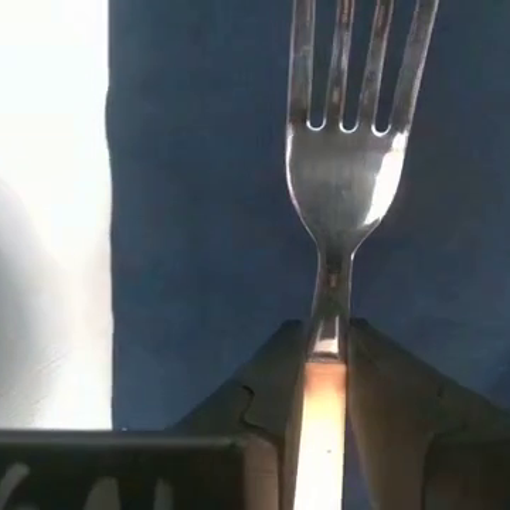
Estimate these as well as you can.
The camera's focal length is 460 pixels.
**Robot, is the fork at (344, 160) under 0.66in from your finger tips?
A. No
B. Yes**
A. No

